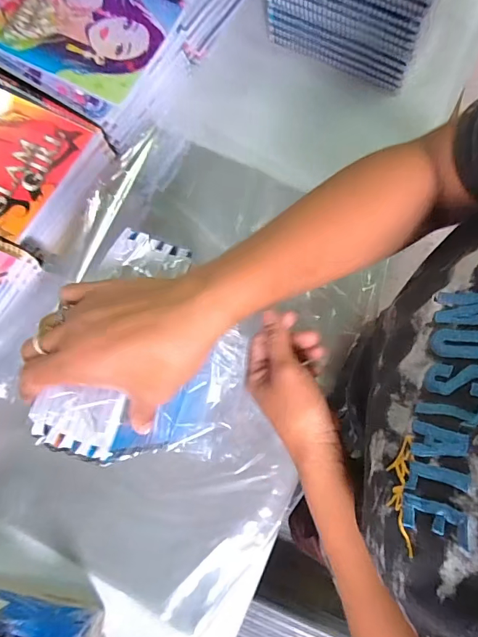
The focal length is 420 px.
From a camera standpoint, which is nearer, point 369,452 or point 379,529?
point 379,529

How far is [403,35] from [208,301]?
0.440 metres

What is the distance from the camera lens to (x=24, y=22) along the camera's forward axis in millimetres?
530

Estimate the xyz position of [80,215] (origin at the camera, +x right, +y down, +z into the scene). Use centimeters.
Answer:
(-18.4, -12.0, 52.6)

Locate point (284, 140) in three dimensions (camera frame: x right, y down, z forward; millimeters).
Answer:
(64, -234, 563)

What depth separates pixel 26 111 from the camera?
49.0cm

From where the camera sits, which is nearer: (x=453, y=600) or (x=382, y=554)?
(x=453, y=600)

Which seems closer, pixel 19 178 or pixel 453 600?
pixel 453 600

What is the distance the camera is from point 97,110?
0.495 m

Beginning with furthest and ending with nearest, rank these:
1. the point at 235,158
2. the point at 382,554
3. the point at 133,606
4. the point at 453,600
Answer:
the point at 235,158, the point at 133,606, the point at 382,554, the point at 453,600

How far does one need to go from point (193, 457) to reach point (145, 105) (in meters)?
0.427

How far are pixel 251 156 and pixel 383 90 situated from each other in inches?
7.82

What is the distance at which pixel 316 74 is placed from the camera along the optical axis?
58.4 centimetres

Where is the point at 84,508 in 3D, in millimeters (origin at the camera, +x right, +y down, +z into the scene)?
(-154, 196, 435)

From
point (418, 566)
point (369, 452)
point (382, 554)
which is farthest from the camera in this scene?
point (369, 452)

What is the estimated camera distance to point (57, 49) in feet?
1.701

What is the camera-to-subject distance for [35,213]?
460 mm

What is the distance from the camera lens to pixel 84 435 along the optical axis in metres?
0.278

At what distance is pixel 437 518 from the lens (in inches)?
7.62

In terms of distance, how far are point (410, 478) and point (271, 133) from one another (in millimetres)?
483

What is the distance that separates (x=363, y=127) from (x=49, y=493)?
57.8 centimetres

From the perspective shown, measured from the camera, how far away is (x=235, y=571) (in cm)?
42.0

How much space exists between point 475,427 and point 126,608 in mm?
403
